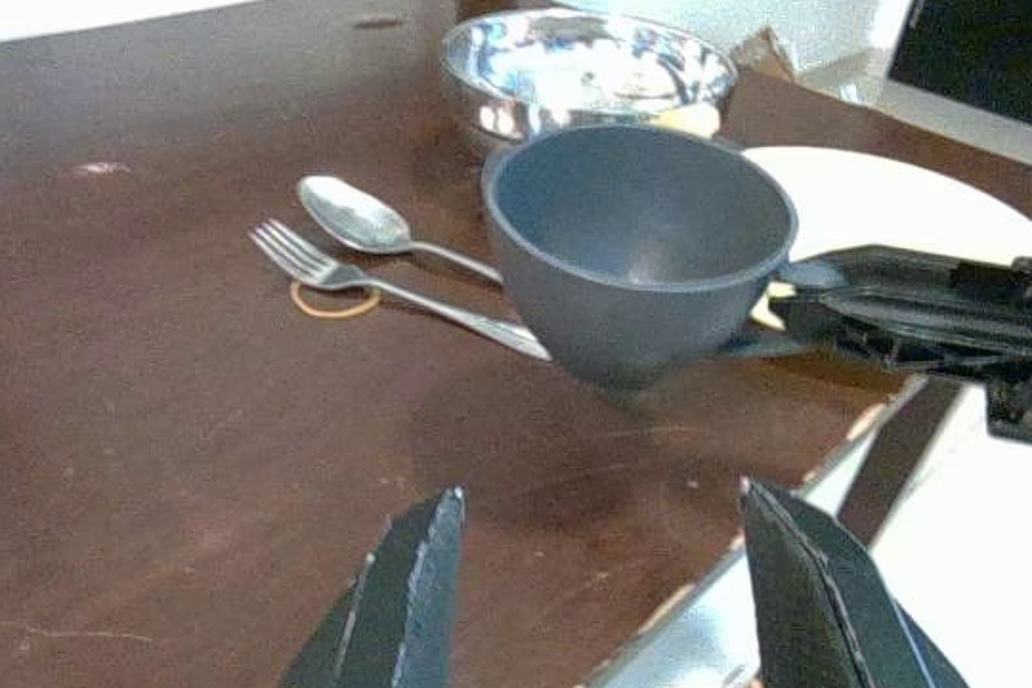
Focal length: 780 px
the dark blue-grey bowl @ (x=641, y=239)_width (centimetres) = 10.4
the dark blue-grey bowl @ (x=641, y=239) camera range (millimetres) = 326
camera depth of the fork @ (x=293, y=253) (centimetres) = 40.8
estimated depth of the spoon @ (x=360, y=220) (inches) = 16.4
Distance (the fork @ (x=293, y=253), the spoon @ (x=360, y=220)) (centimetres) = 3.9
